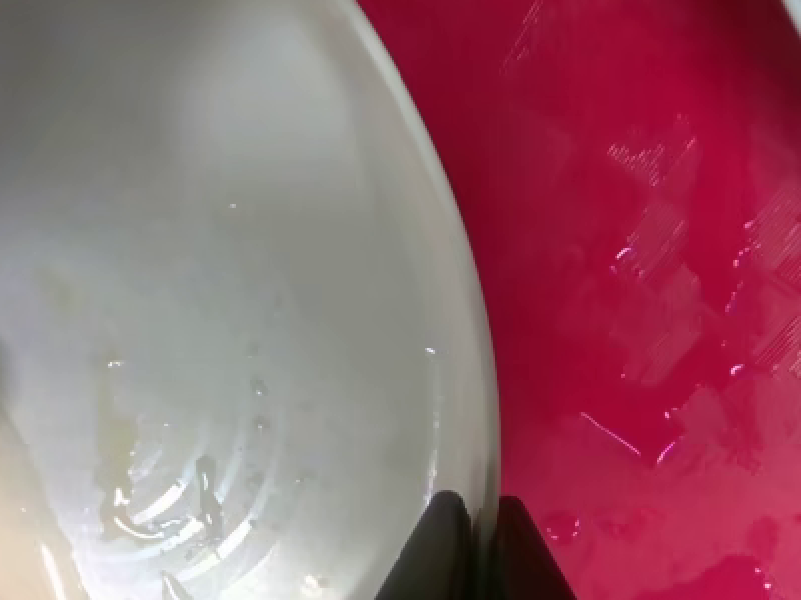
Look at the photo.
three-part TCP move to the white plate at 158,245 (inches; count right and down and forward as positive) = [-2.0, -1.3, 1.1]
